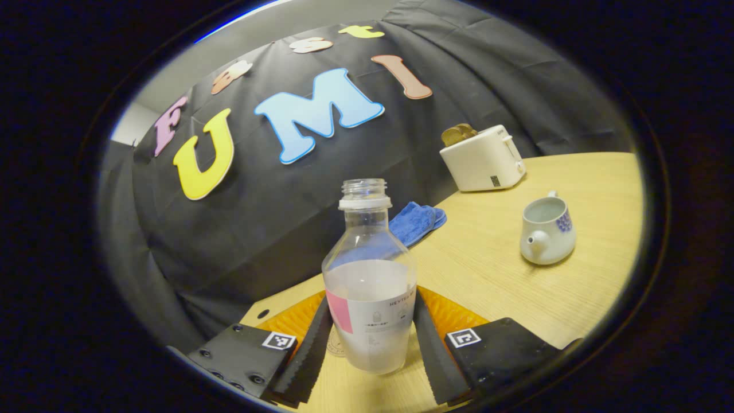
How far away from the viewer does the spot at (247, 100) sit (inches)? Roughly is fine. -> 19 inches
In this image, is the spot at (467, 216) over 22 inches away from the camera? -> no
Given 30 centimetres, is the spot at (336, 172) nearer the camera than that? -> no
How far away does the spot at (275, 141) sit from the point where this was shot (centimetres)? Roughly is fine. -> 51 centimetres
